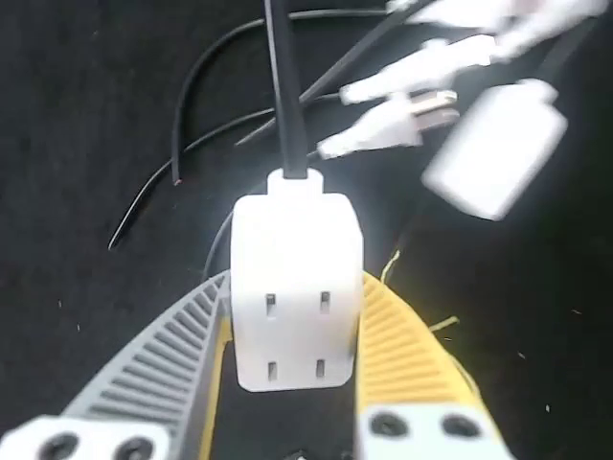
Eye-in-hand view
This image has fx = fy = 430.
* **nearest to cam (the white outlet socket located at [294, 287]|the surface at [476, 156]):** white outlet socket located at [294, 287]
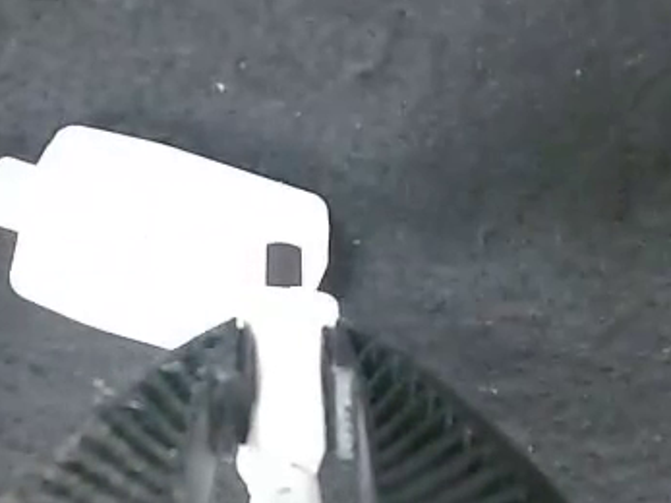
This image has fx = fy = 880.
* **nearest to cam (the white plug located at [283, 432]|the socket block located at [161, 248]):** white plug
